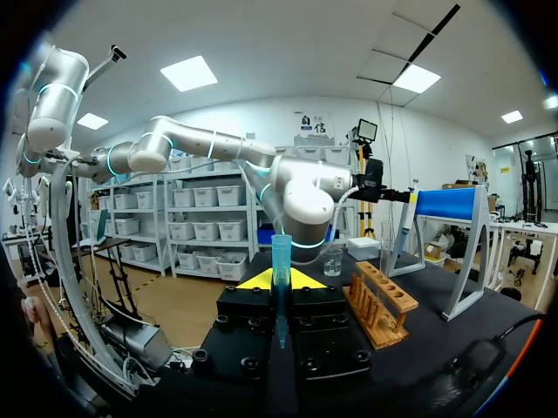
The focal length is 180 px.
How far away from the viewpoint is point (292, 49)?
1480mm

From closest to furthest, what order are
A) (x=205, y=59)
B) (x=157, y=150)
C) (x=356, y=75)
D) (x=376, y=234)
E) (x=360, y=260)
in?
(x=157, y=150), (x=360, y=260), (x=205, y=59), (x=356, y=75), (x=376, y=234)

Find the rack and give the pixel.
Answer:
(379, 300)

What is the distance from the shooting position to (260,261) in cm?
75.0

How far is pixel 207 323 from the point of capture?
1.209 metres

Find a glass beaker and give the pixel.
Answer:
[331, 262]

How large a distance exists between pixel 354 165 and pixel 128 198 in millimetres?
3302

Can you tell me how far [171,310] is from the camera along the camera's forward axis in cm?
130.0

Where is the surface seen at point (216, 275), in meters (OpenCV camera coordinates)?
(-0.808, 0.884, 2.024)

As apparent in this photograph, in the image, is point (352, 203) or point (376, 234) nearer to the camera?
point (352, 203)

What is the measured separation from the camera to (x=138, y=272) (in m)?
2.014

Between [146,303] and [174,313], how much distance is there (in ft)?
1.382

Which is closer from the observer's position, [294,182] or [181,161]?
[294,182]

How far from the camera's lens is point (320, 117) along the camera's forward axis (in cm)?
252.1

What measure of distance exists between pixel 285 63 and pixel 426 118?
287.1 centimetres

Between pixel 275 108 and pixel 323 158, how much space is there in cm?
119.8

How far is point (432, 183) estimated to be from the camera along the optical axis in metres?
2.479

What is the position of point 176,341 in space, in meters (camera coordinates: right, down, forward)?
(-0.791, 1.033, 0.900)

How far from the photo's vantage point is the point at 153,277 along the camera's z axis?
76.85 inches
